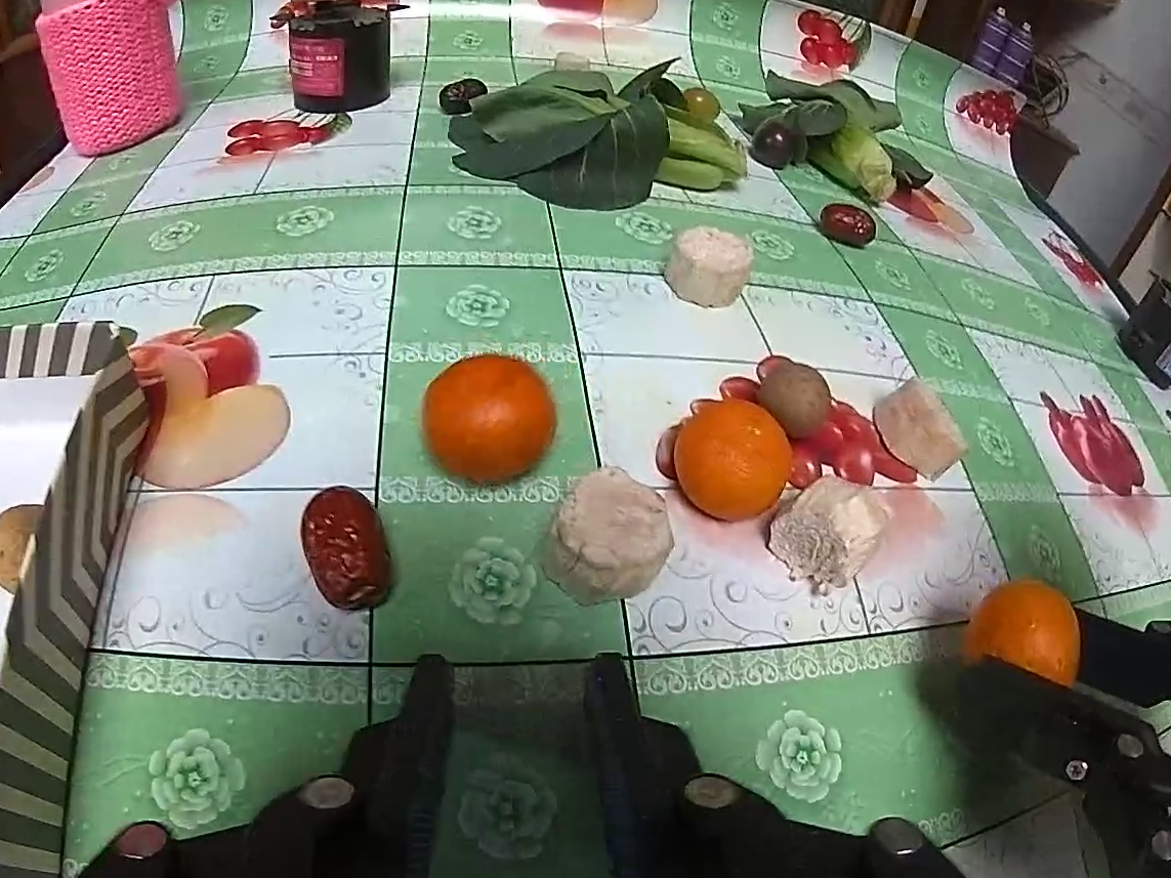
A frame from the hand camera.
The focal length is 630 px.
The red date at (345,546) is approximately 1.8cm in width.
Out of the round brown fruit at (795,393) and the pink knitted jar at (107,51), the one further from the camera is the pink knitted jar.
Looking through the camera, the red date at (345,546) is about 13.2cm away.
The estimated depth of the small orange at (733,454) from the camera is 14.6cm.
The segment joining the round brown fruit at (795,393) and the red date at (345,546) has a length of 12.6cm.
